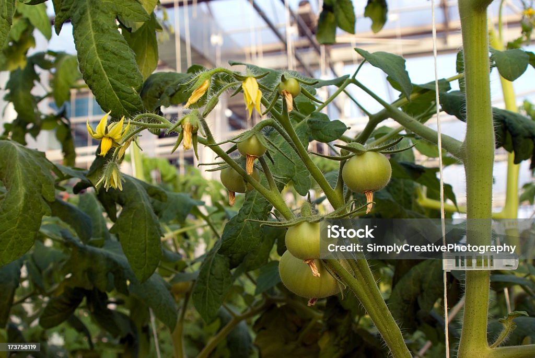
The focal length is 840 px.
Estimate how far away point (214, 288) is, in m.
0.506
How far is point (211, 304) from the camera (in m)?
0.501
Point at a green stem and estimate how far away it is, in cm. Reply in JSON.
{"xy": [416, 125], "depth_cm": 48.9}
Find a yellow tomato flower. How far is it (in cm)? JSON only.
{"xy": [108, 133], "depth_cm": 38.4}
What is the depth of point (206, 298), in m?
0.505
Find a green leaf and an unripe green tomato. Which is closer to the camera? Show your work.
Green leaf: pixel (120, 271), depth ≈ 61.4 cm
Unripe green tomato: pixel (306, 278), depth ≈ 39.1 cm
Comparison: 39.1 < 61.4
Closer to the camera: unripe green tomato
